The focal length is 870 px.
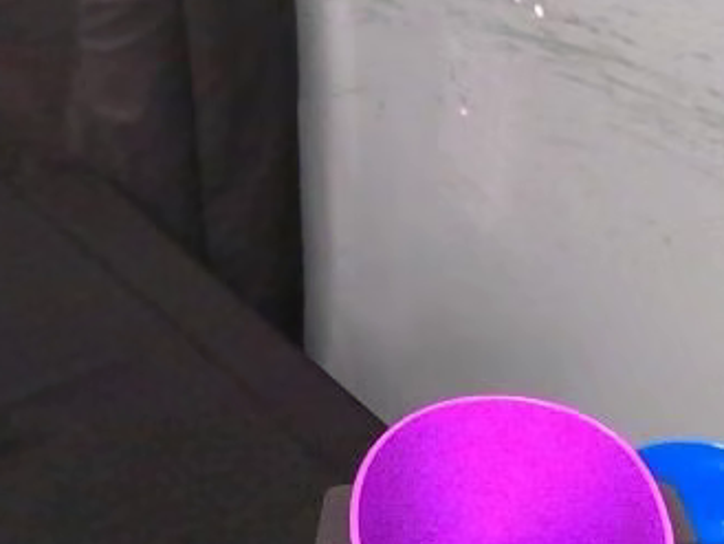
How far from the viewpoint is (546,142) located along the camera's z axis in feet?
2.355

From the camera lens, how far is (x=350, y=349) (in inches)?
44.57

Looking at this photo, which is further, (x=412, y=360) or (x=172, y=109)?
(x=412, y=360)

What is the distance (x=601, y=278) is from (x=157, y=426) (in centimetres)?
37.9

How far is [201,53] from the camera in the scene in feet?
2.746

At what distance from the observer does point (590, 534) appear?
16.1 cm

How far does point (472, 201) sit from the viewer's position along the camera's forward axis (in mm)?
831

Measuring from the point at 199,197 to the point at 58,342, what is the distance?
1.097ft

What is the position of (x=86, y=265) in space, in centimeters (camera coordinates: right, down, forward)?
(-20.9, -0.6, 68.2)

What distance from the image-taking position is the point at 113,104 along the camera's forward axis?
841mm

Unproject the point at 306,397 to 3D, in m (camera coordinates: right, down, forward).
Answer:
(-0.033, 0.077, 0.547)

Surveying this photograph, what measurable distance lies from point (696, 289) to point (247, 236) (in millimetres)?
500

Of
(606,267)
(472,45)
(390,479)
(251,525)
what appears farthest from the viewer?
(472,45)

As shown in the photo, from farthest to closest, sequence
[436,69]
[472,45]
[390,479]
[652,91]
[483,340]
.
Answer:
[483,340] → [436,69] → [472,45] → [652,91] → [390,479]

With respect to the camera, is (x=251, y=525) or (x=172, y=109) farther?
(x=172, y=109)

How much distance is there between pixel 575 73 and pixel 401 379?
48.8 cm

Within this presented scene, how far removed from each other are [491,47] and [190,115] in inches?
12.09

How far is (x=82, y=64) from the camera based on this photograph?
2.680ft

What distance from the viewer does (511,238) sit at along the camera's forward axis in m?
0.794

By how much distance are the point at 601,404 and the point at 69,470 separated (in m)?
0.456

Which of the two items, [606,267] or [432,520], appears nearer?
[432,520]

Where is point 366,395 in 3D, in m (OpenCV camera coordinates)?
(0.008, 0.160, 1.140)

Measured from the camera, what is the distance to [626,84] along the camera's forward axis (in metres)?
0.629
